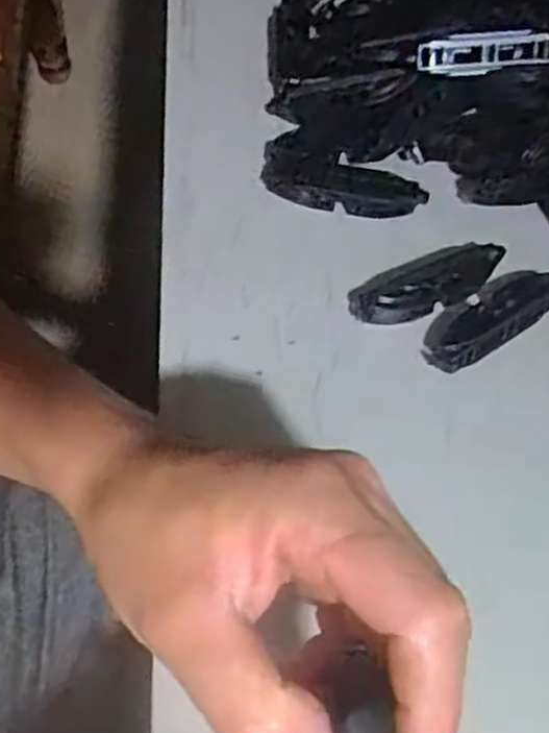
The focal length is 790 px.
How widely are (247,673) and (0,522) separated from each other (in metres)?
0.26

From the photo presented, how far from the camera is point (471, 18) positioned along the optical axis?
456 mm

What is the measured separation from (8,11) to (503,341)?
1.06m

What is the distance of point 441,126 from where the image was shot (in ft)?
1.41

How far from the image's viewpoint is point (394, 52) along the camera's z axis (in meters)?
0.45

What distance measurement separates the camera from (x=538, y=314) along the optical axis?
15.46 inches

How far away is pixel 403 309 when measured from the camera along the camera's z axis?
0.39 meters

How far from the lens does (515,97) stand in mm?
430

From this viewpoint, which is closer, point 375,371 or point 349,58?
point 375,371

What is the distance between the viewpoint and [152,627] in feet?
0.70

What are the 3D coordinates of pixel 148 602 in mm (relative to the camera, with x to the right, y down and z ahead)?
(-35, 66, 217)

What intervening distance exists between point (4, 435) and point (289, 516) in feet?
0.43

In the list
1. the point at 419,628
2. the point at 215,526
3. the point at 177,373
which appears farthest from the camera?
the point at 177,373

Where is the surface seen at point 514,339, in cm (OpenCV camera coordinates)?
(11.5, -1.2, 38.8)

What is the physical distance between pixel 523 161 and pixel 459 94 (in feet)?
0.17

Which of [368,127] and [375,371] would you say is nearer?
[375,371]

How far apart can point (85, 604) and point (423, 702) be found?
10.13 inches

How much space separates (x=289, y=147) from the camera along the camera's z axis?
45.0 centimetres

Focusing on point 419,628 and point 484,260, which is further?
point 484,260

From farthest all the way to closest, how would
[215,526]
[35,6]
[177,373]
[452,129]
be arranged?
[35,6]
[452,129]
[177,373]
[215,526]

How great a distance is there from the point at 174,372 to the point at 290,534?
0.18 meters

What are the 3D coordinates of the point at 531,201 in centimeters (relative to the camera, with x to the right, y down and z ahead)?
(13.2, -8.4, 42.2)

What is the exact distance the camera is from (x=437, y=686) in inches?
7.65
